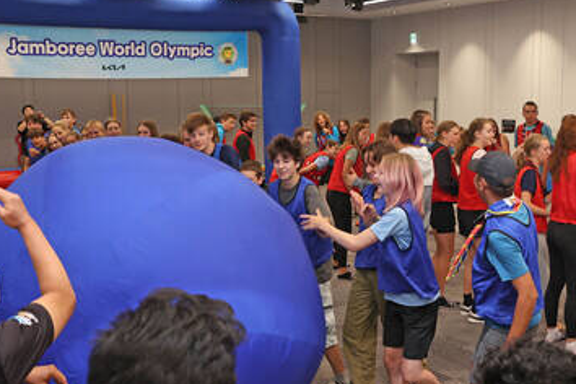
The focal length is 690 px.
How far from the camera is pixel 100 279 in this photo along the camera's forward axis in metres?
2.69

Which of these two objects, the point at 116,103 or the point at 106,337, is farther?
the point at 116,103

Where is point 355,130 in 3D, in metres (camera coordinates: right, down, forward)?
(0.77, -0.69, 7.80)

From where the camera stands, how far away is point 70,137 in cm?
794

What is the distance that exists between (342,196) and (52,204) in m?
4.72

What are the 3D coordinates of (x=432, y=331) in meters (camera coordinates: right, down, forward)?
(0.78, 0.76, 3.68)

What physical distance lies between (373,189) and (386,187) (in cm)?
99

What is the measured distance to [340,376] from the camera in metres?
4.54

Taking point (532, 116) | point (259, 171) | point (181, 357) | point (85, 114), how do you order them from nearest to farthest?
1. point (181, 357)
2. point (259, 171)
3. point (532, 116)
4. point (85, 114)

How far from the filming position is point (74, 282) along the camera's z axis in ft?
8.76

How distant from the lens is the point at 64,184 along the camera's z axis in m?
2.94

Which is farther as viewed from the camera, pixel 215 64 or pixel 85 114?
pixel 85 114

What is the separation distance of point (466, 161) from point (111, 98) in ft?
36.8

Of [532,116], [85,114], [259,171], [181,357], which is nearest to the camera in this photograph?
[181,357]

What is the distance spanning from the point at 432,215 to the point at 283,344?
385 cm

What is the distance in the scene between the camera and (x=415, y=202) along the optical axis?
3701 mm

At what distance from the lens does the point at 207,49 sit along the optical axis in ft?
43.4

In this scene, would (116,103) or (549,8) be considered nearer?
(549,8)

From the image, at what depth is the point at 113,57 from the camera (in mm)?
12407

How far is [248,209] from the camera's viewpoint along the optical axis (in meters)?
3.16

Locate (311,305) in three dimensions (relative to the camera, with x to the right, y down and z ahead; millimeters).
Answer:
(114, 539, 3261)

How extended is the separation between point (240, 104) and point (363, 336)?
1373 cm

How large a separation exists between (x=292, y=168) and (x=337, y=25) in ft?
47.9
